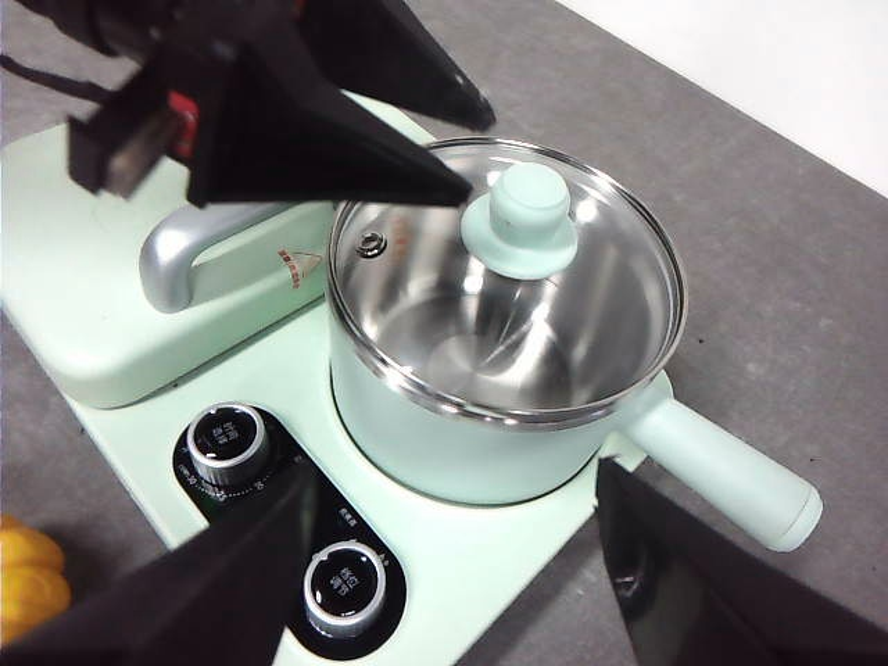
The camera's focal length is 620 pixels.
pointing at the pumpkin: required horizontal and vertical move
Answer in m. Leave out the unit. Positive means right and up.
[-0.180, -0.128]
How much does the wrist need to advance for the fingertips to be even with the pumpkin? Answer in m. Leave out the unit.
0.104
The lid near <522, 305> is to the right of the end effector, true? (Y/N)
Y
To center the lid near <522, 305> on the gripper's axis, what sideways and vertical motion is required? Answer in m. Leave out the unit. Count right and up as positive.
[0.033, -0.030]
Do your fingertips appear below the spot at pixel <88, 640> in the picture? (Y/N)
N
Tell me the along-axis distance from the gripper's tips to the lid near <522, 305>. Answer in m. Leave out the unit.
0.194
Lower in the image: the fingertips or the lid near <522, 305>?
the fingertips
